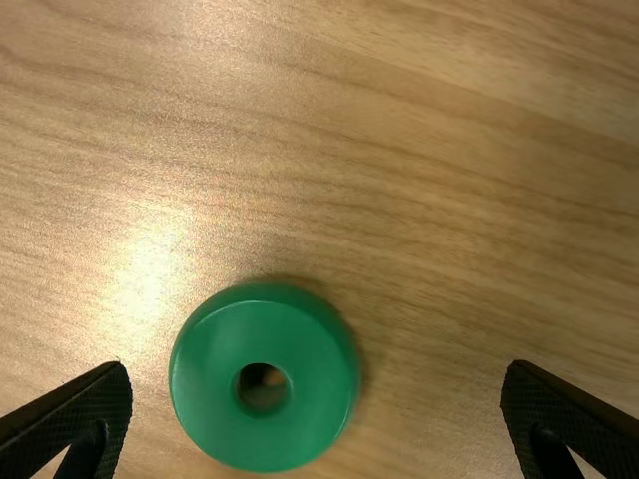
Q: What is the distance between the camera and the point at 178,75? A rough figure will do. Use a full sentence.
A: Seen from the camera, the point at 178,75 lies at a depth of 5 in.
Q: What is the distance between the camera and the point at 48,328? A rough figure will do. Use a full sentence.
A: Seen from the camera, the point at 48,328 lies at a depth of 5 in.
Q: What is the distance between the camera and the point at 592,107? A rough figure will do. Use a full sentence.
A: Seen from the camera, the point at 592,107 lies at a depth of 5 in.
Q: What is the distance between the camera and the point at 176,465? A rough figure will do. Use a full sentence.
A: Seen from the camera, the point at 176,465 lies at a depth of 5 in.
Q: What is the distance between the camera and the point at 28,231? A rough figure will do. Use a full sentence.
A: Seen from the camera, the point at 28,231 lies at a depth of 5 in.
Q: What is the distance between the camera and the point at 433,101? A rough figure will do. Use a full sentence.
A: Seen from the camera, the point at 433,101 lies at a depth of 5 in.
